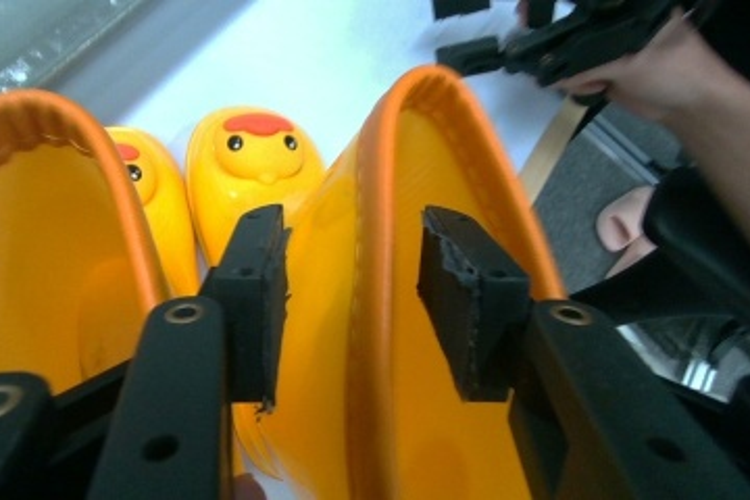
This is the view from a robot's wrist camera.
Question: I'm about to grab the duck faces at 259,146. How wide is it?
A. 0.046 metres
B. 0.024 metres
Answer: A. 0.046 metres

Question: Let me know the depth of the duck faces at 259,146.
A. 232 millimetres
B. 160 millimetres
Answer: A. 232 millimetres

